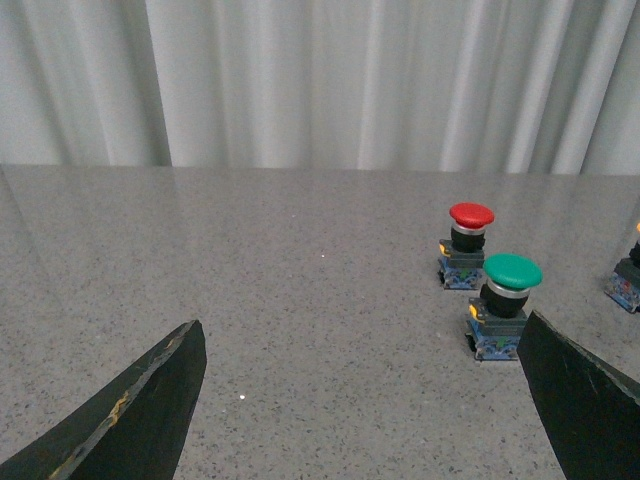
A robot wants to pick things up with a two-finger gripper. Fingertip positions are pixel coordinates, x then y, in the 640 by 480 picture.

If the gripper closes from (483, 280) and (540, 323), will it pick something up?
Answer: Yes

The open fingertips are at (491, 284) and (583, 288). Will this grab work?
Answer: No

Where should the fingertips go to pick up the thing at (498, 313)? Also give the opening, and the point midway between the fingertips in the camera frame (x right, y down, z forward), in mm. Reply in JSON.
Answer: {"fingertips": [[461, 289], [549, 314]], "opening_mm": 60, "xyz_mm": [132, 40, 286]}

